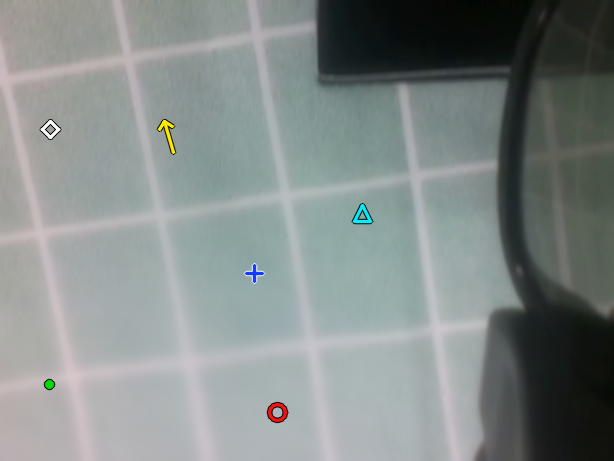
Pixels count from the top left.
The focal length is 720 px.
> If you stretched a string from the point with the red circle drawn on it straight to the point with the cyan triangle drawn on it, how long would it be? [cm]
7.1 cm.
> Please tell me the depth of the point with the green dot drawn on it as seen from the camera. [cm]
24.1 cm.
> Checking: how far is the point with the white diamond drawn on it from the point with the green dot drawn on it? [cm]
8.4 cm.
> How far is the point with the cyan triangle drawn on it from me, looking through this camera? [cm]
22.2 cm.
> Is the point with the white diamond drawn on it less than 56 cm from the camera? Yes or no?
Yes.
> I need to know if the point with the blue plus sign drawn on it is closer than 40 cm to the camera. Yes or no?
Yes.
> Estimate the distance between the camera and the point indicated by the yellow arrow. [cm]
22.3 cm.
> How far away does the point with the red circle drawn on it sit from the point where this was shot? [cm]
23.5 cm.
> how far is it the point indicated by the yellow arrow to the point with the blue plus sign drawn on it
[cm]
5.5 cm.
